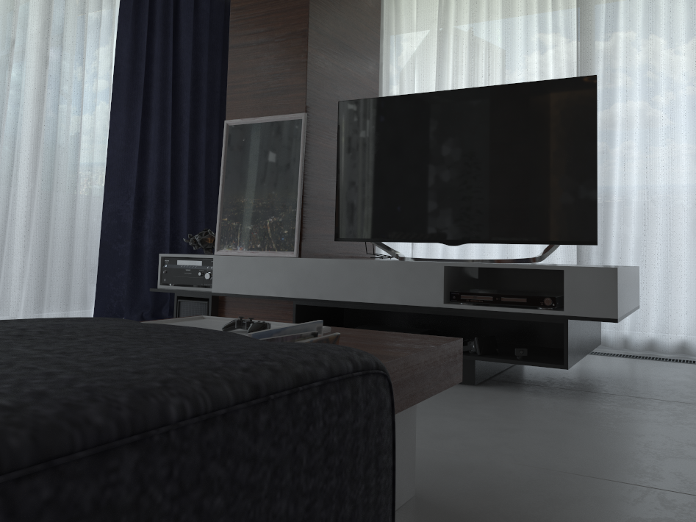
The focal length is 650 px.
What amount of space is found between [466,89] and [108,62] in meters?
2.48

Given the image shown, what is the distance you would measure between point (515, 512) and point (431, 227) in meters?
1.70

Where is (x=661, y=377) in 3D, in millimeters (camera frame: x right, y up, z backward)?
(1434, -531, -3013)

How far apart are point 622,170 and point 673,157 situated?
0.91 ft

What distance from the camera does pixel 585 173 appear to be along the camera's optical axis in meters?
2.63

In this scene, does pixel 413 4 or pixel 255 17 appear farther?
pixel 413 4

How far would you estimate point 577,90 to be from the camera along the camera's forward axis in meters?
2.64

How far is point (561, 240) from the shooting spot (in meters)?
2.68

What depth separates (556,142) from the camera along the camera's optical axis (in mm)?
2688

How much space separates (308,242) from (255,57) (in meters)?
1.00

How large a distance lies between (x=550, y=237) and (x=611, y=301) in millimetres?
412

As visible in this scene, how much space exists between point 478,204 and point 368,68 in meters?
1.29

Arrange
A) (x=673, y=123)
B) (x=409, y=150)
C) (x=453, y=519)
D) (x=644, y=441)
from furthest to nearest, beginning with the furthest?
1. (x=673, y=123)
2. (x=409, y=150)
3. (x=644, y=441)
4. (x=453, y=519)

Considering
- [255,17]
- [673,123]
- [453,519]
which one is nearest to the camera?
[453,519]

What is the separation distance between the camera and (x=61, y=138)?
12.8 feet

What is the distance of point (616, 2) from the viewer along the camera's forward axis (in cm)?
377

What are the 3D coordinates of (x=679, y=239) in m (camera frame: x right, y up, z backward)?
(1.88, 0.12, -3.67)

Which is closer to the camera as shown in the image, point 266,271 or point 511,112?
point 511,112

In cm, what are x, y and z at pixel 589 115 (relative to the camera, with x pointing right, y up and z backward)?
(99, 60, -262)

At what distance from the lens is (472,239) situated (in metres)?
2.87

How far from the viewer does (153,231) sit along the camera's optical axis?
14.9ft

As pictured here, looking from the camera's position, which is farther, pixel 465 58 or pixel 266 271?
pixel 465 58

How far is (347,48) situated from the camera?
3458 mm
